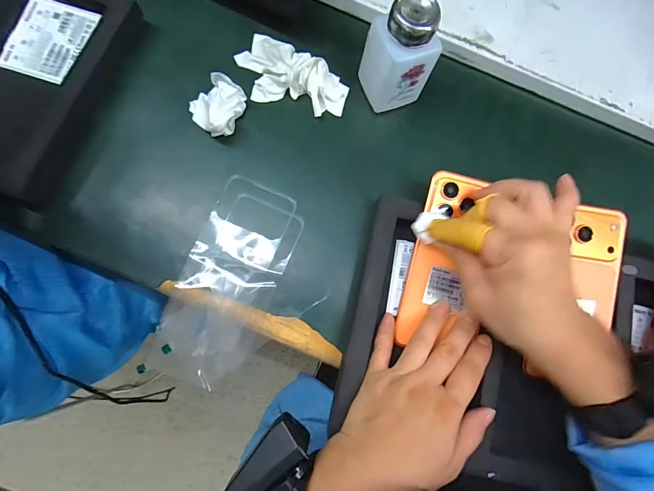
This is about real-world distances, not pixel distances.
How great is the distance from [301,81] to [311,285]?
0.204 meters

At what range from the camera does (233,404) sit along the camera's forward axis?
3.195 ft

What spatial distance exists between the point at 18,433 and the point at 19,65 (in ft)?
3.273

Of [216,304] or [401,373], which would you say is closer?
[401,373]

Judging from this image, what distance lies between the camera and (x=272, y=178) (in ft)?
1.170

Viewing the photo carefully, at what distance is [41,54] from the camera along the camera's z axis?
0.351m

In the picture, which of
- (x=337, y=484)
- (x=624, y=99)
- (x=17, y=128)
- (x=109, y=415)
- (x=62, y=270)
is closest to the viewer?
(x=337, y=484)

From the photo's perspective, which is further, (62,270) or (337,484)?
(62,270)

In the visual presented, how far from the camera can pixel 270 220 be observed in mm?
348

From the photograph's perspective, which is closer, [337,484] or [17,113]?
[337,484]

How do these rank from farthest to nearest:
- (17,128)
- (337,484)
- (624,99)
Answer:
(624,99), (17,128), (337,484)

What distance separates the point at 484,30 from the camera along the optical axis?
0.381m

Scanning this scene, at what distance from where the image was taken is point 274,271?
0.339 m

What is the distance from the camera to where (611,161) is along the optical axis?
15.16 inches

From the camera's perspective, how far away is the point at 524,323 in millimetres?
245

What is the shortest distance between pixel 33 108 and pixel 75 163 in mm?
62

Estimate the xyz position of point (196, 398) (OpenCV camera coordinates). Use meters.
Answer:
(-0.374, 0.441, 1.018)

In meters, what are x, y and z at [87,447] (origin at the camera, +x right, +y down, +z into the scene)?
(-0.648, 0.546, 0.958)

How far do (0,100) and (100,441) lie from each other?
97.3 centimetres

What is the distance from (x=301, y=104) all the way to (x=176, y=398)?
3.164 feet

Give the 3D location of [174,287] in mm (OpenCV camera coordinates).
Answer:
(-143, 40, 332)

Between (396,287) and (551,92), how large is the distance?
274 millimetres

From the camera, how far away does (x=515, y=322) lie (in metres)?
0.248
